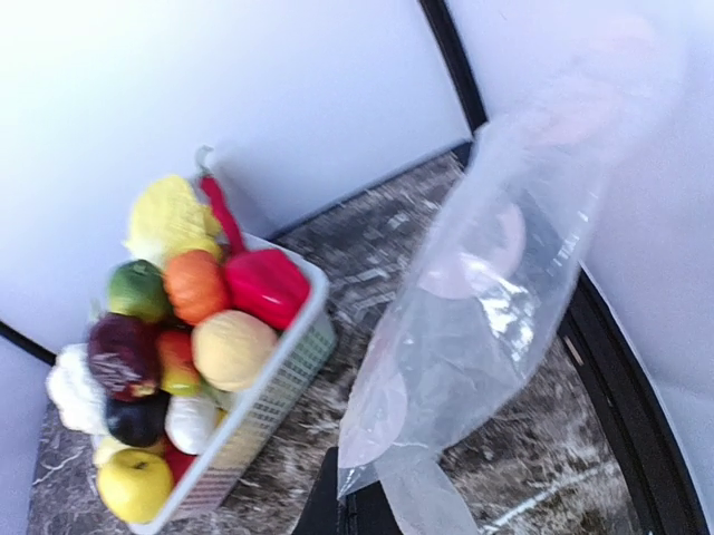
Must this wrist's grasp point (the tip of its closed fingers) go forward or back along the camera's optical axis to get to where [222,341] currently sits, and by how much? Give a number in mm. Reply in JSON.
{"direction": "forward", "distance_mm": 222}

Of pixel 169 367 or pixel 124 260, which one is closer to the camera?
pixel 169 367

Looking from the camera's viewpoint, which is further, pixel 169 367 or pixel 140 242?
pixel 140 242

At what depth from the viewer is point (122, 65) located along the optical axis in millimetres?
412

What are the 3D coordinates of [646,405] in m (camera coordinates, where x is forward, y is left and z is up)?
(0.257, -0.272, -0.124)

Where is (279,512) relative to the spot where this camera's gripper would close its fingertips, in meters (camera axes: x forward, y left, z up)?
(0.253, 0.072, -0.208)

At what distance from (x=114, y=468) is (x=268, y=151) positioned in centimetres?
46.7

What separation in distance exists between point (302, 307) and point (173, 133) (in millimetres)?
351

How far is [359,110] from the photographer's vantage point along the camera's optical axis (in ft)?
1.726

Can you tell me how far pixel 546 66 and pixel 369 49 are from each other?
0.272 metres

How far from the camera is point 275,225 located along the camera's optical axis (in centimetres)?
65.3

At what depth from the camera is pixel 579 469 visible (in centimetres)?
24.5

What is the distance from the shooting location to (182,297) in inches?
13.40

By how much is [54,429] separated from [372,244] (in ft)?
2.803

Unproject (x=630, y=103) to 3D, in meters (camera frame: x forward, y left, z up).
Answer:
(0.171, -0.171, 0.099)

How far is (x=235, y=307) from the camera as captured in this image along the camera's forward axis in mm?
364

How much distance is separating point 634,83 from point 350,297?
1.266ft

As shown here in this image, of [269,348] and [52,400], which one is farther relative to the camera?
[52,400]

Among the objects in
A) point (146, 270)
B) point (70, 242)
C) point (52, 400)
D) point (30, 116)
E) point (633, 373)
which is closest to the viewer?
point (633, 373)

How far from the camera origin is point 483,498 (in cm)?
27.1

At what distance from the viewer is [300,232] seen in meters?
0.609

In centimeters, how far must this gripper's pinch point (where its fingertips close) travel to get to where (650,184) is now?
24.6

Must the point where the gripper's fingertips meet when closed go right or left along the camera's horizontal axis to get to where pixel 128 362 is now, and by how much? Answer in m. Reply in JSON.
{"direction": "left", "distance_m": 0.183}

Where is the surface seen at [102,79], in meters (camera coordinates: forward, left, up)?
(0.418, 0.345, 0.266)

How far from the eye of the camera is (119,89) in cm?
43.6

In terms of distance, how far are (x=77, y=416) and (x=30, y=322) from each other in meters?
0.663

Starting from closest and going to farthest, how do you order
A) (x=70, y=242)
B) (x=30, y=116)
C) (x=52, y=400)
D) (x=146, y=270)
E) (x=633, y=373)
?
(x=633, y=373) < (x=146, y=270) < (x=30, y=116) < (x=70, y=242) < (x=52, y=400)
